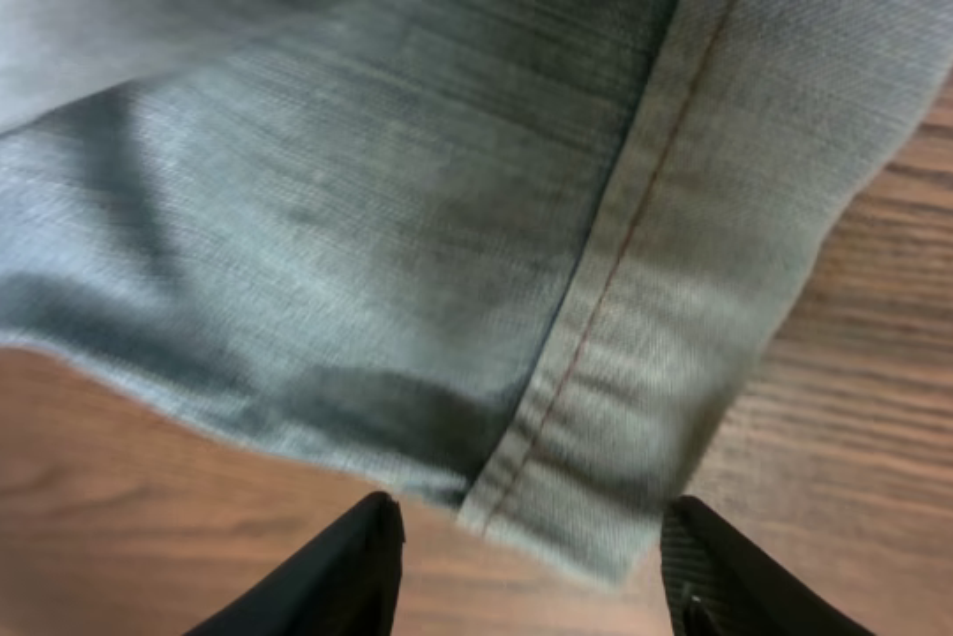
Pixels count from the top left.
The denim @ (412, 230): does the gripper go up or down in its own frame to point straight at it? up
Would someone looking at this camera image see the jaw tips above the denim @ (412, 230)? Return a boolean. false
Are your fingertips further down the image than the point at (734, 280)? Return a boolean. true
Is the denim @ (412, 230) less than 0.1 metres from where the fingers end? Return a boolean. true
